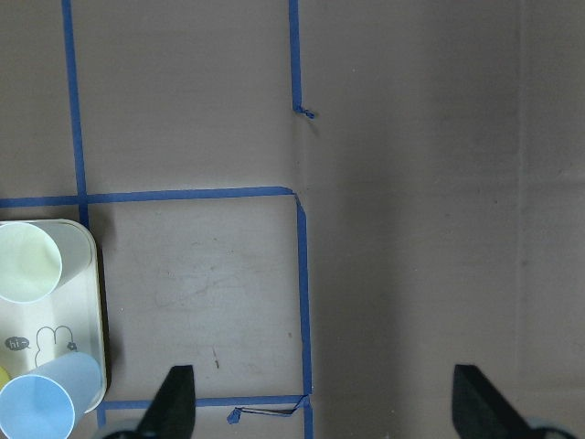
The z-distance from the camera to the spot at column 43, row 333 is 19.1 inches.
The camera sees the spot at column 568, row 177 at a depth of 18.1 inches.
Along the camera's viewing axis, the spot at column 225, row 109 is 17.9 inches out.
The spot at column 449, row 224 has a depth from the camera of 18.3 inches.
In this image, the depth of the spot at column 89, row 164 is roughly 18.3 inches.
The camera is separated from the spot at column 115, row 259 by 18.7 inches.
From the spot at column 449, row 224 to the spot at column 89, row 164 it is 15.7 inches.
